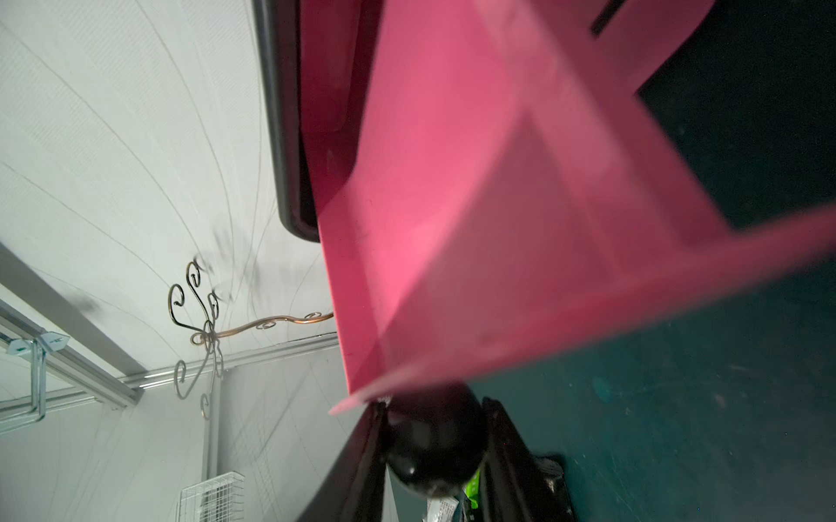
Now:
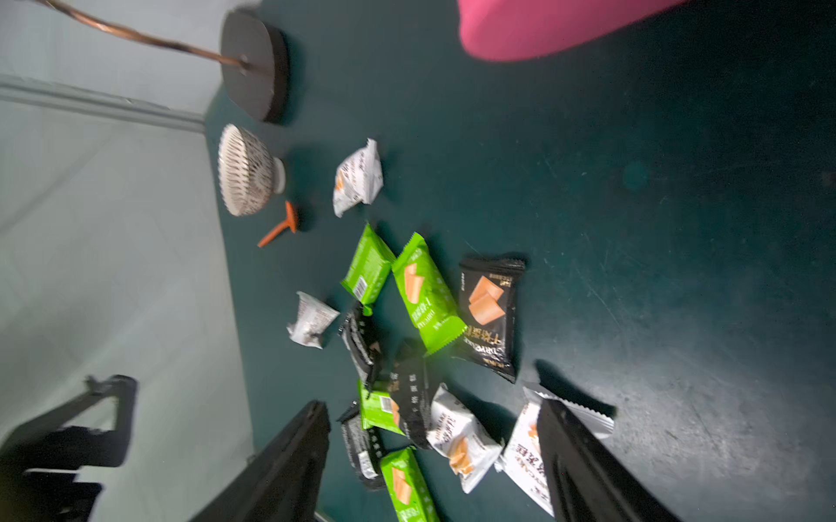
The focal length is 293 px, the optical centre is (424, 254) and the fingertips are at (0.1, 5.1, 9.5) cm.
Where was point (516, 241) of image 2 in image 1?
[553, 443]
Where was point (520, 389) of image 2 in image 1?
out of view
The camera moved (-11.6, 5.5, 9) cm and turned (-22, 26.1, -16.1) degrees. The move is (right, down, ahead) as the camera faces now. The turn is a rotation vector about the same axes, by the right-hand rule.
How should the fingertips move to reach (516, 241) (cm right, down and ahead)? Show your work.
Same point in image 1: (553, 443)
Lens distortion: small
With the camera's turn undone = (553, 443) rotated by (22, -26.1, 16.1) degrees = (373, 310)
Parallax in x = 373 − 516 = -143 px
Pixels from centre = 373 − 424 = -51 px
Depth = (focal length × move right − pixels from centre × move ahead) / parallax = (293 × (-11.6) − (-51) × 9) / (-143) = (-3398.8 − (-459)) / (-143) = -2939.8 / (-143) = 20.6 cm
Right of the camera = (x − centre x) × depth / focal length = (516 − 424) × 20.6 / 293 = 6.5 cm
Down from the camera = (y − centre y) × depth / focal length = (241 − 254) × 20.6 / 293 = -0.9 cm
From the fingertips = (right, down, depth) − fingertips = (6.5, -0.9, 20.6) − (0.1, 5.1, 9.5) = (6.4, -6.0, 11.1) cm
Between the fingers? no
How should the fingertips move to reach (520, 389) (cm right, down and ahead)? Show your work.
Same point in image 1: out of view, so can't triangulate
Estimated depth ≈ 21.3 cm
Right of the camera ≈ 6.9 cm
Down from the camera ≈ 9.2 cm
From the fingertips = (right, down, depth) − fingertips = (6.9, 9.2, 21.3) − (0.1, 5.1, 9.5) = (6.8, 4.1, 11.8) cm
Between the fingers? no
